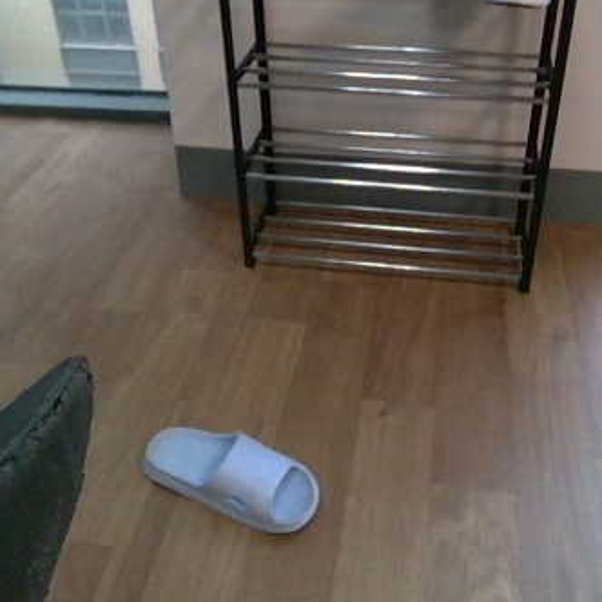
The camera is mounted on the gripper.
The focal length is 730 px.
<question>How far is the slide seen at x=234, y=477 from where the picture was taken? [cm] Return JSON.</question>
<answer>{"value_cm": 77.4}</answer>
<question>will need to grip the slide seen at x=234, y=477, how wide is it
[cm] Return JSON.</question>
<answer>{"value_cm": 8.3}</answer>
